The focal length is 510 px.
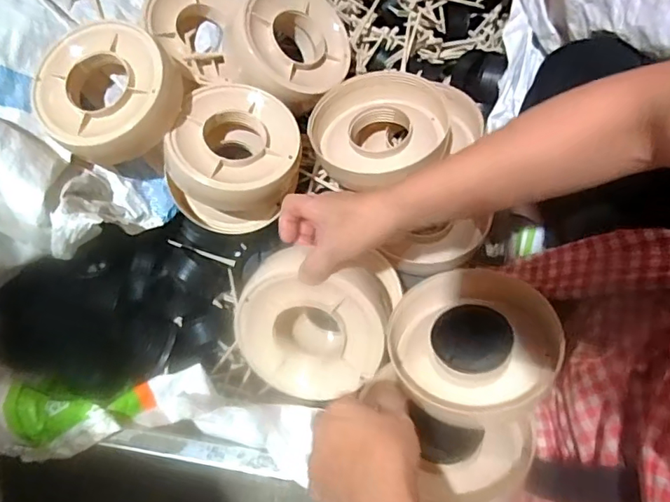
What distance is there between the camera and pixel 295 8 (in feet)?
2.123

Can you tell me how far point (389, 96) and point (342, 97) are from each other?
0.187 feet

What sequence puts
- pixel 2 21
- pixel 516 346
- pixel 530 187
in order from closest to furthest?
pixel 530 187
pixel 516 346
pixel 2 21

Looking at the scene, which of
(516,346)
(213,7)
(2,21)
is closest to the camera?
(516,346)

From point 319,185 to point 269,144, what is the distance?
4.13 inches

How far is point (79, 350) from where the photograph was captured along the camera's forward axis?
0.687 metres

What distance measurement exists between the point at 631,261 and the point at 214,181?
42.2 centimetres

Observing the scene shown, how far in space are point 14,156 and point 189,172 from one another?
17.3 cm

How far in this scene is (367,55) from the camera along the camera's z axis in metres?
0.713

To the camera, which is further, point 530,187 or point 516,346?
point 516,346

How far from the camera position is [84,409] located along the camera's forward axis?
486 millimetres

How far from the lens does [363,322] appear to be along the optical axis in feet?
1.615

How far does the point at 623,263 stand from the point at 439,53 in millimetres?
413

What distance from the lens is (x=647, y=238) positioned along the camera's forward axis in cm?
45.3

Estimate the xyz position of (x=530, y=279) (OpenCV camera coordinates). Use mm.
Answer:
(201, 29, 526)

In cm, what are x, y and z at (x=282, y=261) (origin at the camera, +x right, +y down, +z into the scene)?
(-5.2, 1.1, 49.7)

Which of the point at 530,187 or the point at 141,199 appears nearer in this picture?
the point at 530,187

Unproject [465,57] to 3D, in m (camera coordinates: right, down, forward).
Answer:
(0.185, -0.275, 0.723)

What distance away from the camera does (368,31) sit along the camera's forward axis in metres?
0.731

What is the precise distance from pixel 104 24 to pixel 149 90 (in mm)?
100

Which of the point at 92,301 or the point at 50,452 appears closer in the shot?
the point at 50,452

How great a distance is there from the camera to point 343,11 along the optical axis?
28.96 inches

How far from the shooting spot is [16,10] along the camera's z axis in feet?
1.915
